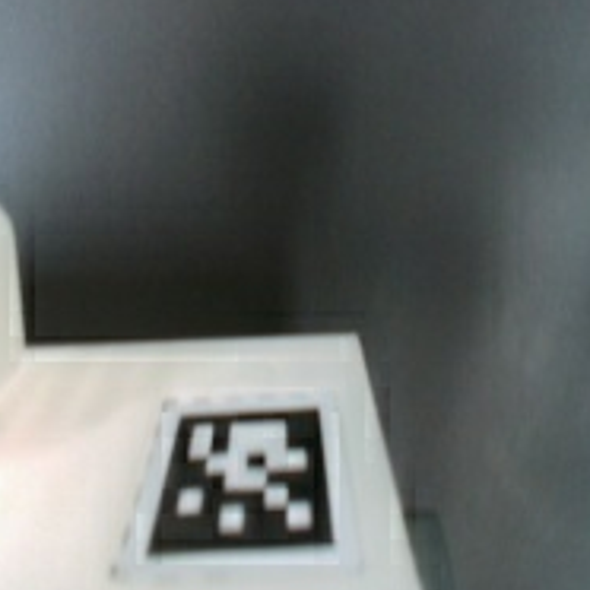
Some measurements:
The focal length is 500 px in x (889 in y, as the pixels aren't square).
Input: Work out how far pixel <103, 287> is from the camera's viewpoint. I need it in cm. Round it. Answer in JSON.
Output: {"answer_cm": 11}
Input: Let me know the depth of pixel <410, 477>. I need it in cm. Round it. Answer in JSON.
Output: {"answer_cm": 12}
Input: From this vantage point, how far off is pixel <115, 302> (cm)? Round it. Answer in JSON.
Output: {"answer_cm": 11}
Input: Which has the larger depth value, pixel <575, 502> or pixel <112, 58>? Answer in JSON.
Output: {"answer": "pixel <575, 502>"}
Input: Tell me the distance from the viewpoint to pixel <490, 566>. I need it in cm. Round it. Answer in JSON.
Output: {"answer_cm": 12}
